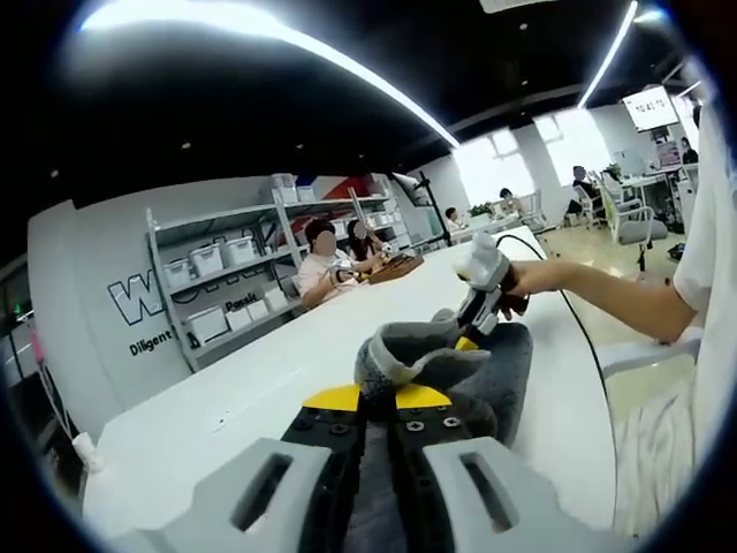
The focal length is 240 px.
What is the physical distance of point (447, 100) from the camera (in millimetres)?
3402

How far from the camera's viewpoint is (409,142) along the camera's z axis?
15.353 ft

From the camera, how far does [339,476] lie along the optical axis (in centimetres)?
4.9

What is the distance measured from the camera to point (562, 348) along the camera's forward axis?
0.822ft

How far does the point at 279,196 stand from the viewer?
260.6 cm

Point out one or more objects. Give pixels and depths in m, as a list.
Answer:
- grey towel [404, 353]: 0.123 m

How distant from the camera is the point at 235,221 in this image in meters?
2.461

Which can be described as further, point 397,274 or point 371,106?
point 371,106

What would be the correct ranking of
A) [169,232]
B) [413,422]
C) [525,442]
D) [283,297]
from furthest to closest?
[283,297]
[169,232]
[525,442]
[413,422]

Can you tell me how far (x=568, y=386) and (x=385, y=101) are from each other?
151.93 inches

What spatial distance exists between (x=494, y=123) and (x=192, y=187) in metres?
6.124

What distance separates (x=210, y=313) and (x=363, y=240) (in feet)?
5.637

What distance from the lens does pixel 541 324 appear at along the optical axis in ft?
1.098

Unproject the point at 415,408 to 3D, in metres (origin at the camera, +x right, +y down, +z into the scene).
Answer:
(0.016, 0.050, 0.081)

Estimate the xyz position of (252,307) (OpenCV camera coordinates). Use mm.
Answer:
(-1277, 329, 2349)

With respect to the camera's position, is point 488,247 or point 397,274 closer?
point 488,247

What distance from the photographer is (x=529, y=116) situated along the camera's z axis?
3.932m

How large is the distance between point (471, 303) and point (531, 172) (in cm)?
593.9
